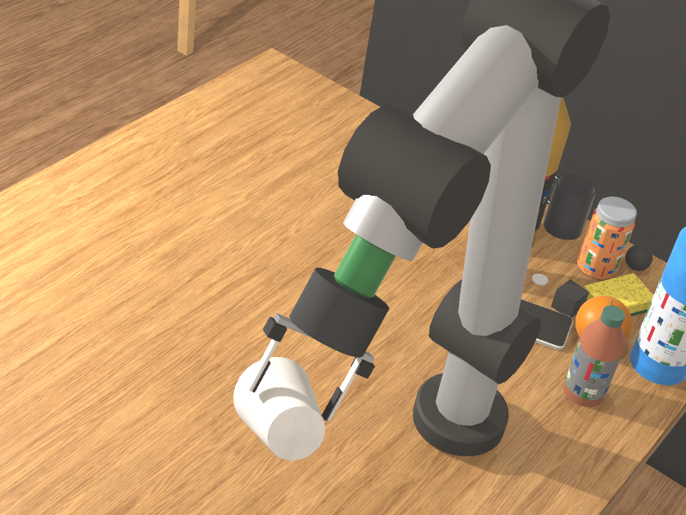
dist the jar at (607, 238) to the cube at (569, 298) (centimetres) = 12
the jar at (607, 238) camera range (centimetres) = 182
point (15, 263) camera distance (centimetres) = 174
